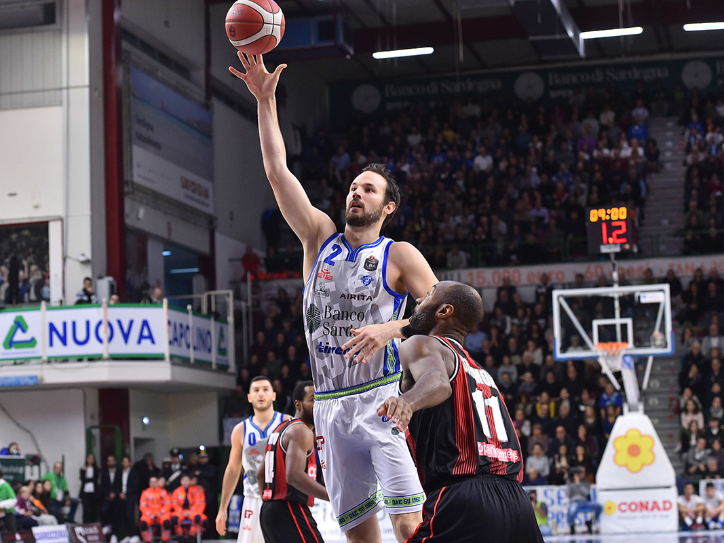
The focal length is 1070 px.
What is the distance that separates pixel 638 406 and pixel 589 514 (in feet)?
6.53

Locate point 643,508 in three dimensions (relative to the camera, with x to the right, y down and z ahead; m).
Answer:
(4.66, 3.91, 17.78)

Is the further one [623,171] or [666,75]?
[666,75]

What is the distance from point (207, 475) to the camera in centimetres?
2117

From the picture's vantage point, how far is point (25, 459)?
20.8 meters

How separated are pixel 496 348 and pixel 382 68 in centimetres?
1413

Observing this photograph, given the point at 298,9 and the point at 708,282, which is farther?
the point at 298,9

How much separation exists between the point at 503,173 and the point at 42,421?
13.6 meters

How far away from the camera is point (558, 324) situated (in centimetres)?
1937

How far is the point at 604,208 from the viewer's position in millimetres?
17780

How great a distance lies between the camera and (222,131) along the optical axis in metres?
29.5

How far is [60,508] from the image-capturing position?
19570 millimetres

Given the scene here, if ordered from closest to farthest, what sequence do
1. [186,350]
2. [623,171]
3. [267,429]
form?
1. [267,429]
2. [186,350]
3. [623,171]

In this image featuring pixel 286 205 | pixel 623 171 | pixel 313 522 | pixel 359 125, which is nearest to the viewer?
pixel 286 205

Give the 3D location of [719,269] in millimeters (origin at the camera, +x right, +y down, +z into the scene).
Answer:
(8306, -39, 24999)

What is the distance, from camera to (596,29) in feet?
100

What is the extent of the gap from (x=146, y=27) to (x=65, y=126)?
3481 mm

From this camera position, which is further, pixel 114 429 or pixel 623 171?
pixel 623 171

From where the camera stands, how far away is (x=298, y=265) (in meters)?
27.3

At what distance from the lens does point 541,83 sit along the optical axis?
3379 centimetres

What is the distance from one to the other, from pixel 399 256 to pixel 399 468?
118cm

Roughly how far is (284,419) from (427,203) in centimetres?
2081

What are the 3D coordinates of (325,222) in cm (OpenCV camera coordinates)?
(-21, -28, 614)
